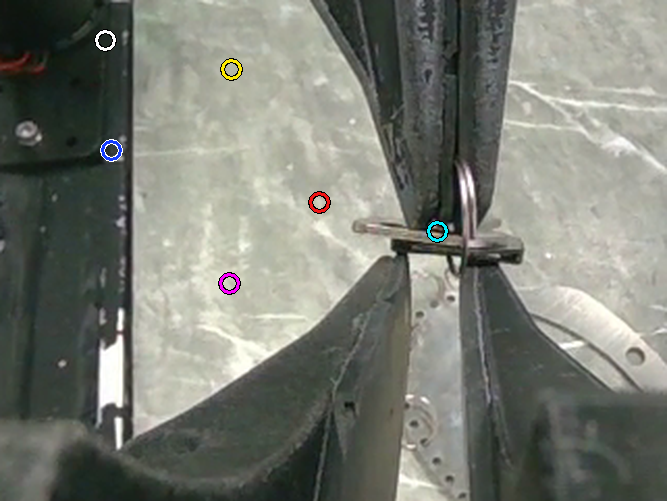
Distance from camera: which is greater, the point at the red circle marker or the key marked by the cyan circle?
the point at the red circle marker
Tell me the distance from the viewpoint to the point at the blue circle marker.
about 495 mm
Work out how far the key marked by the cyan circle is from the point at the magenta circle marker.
about 322 mm
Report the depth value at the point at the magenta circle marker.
about 455 mm
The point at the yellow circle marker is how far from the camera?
about 522 mm
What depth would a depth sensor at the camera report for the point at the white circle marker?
about 526 mm
